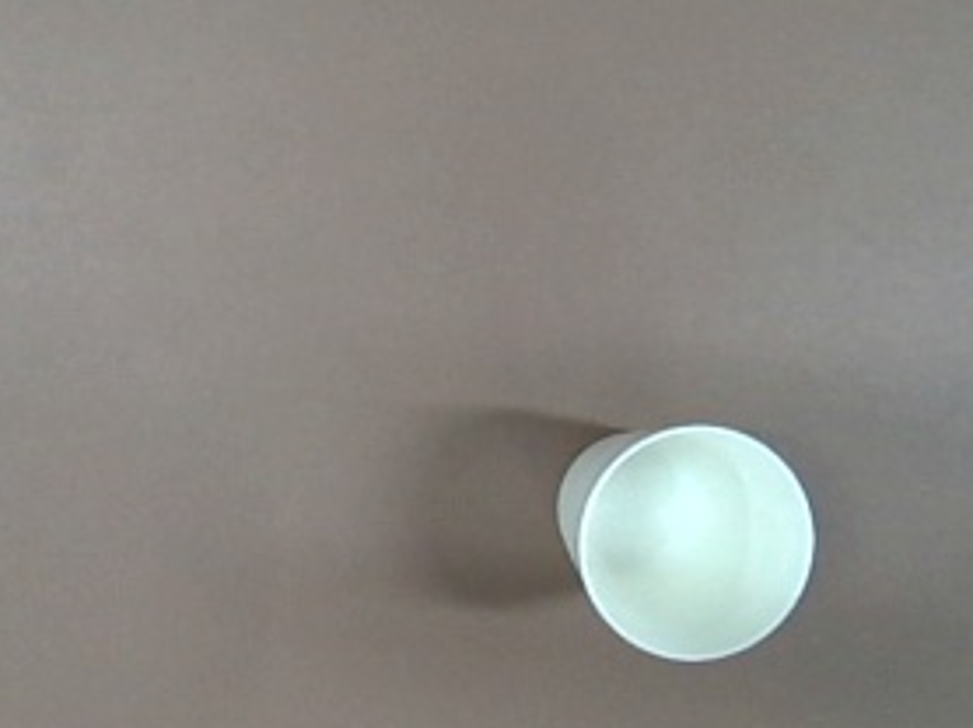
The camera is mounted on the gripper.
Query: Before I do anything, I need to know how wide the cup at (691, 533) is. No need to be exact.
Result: 78 mm
